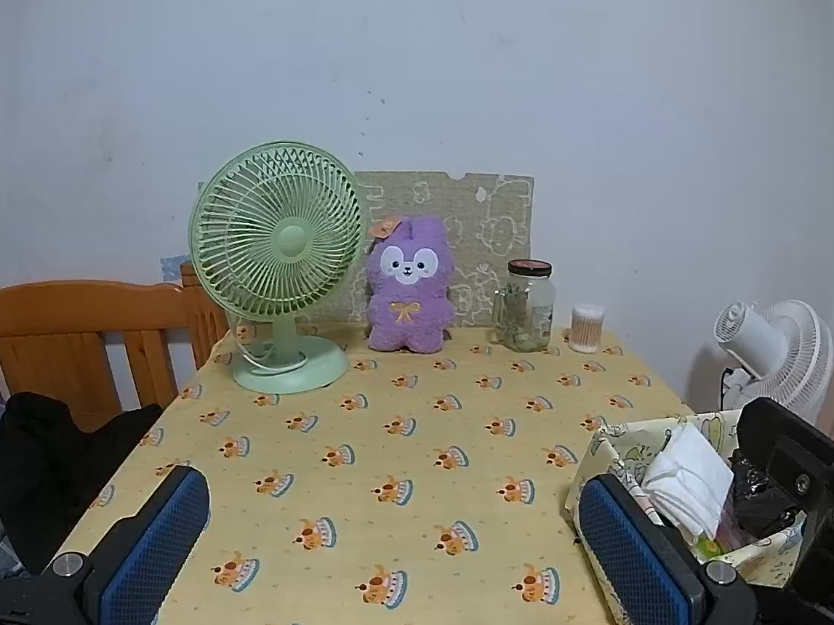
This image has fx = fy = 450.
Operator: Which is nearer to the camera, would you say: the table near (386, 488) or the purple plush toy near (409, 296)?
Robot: the table
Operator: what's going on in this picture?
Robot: a gripper is facing a table with a yellow patterned cover that holds a green fan, a purple plush toy, a glass jar, a small container and a fabric basket.
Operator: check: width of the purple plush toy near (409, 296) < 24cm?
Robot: yes
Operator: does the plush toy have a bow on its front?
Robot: yes, there's a yellowish bow on its front.
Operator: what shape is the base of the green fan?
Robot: round, like a disc
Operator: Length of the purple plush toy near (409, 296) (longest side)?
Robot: 22.4cm
